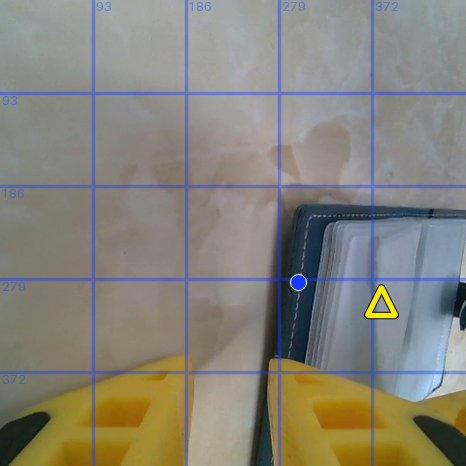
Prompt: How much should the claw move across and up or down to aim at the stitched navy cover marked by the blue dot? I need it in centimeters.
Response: Move 1.9 cm right and 1.1 cm up.

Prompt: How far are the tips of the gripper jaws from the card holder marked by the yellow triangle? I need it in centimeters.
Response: Estimated at 7.2 cm.

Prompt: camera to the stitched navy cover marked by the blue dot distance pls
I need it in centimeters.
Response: Roughly 11.1 cm from the viewpoint.

